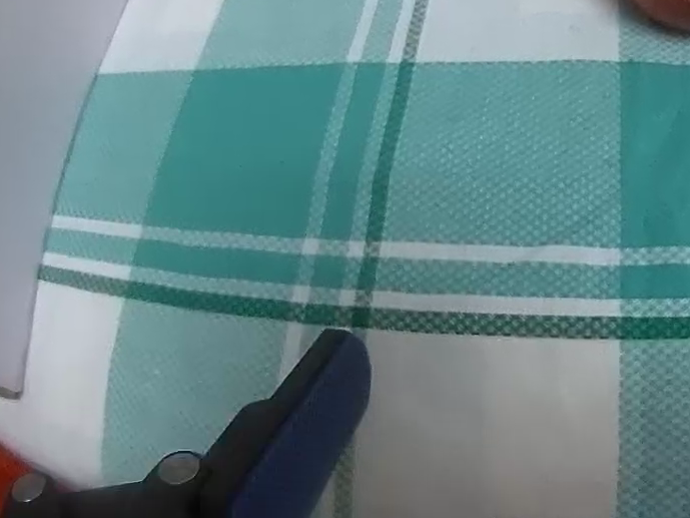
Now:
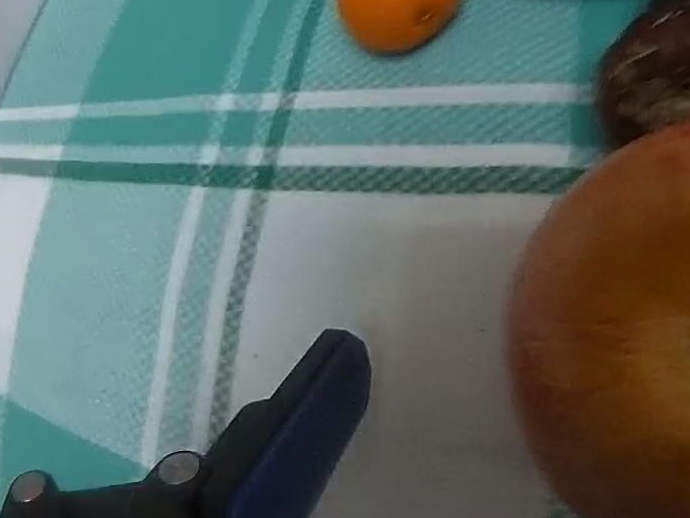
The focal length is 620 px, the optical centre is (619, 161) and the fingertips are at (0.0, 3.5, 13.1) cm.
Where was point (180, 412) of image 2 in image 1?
[385, 29]
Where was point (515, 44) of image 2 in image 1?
out of view
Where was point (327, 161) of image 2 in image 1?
out of view
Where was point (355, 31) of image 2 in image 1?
out of view
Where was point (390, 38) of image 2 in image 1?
out of view
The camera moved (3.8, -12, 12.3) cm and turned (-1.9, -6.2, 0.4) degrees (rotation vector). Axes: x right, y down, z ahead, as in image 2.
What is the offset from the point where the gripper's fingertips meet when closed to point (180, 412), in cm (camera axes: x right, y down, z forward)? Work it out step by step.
Same point in image 1: (385, 29)
Lens distortion: too large to triangulate
Depth by eye: about 11.2 cm
Right of the camera: about -10.5 cm
Down from the camera: about 6.0 cm
From the fingertips = (right, down, depth) - fingertips = (-10.5, 6.0, 11.2) - (0.0, 3.5, 13.1) = (-10.5, 2.5, -1.9) cm
Is that point where the fingertips would close? no
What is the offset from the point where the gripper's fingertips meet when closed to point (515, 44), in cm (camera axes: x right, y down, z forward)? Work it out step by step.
Same point in image 1: out of view, so can't triangulate
Depth by eye: about 15.3 cm
Right of the camera = (x - centre x) * depth / focal length = (515 - 619) * 15.3 / 620 = -2.6 cm
Down from the camera = (y - centre y) * depth / focal length = (44 - 161) * 15.3 / 620 = -2.9 cm
From the fingertips = (right, down, depth) - fingertips = (-2.6, -2.9, 15.3) - (0.0, 3.5, 13.1) = (-2.6, -6.4, 2.2) cm
Is that point where the fingertips would close? no
